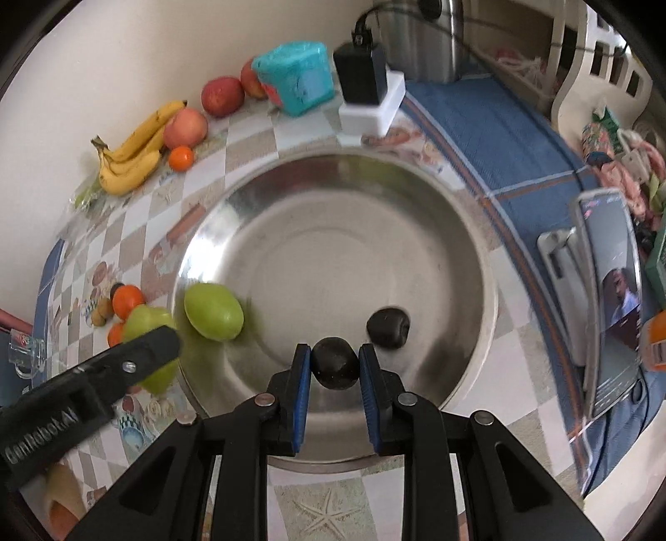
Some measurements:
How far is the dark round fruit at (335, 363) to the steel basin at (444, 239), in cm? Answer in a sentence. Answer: As the crow flies, the dark round fruit at (335, 363) to the steel basin at (444, 239) is 11.3 cm.
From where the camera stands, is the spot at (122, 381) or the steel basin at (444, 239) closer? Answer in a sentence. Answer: Comparing the spot at (122, 381) with the steel basin at (444, 239), the nearer to the camera is the spot at (122, 381).
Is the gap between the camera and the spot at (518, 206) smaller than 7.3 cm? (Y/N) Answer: N
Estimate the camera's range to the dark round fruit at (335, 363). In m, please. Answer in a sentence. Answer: In this image, the depth of the dark round fruit at (335, 363) is roughly 0.112 m.
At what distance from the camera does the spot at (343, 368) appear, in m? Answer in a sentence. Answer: The spot at (343, 368) is at a depth of 0.112 m.
